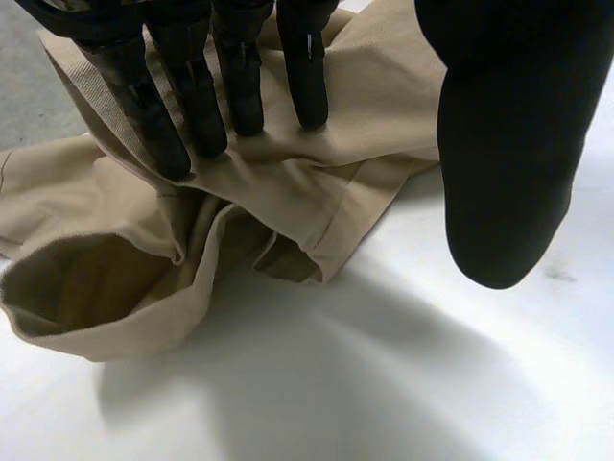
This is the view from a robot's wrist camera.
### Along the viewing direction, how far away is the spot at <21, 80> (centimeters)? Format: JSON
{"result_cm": 54.8}

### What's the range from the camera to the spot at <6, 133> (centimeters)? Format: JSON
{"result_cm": 55.9}

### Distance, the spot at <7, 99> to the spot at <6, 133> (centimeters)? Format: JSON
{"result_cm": 5.0}

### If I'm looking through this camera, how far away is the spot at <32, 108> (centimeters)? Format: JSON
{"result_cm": 56.6}

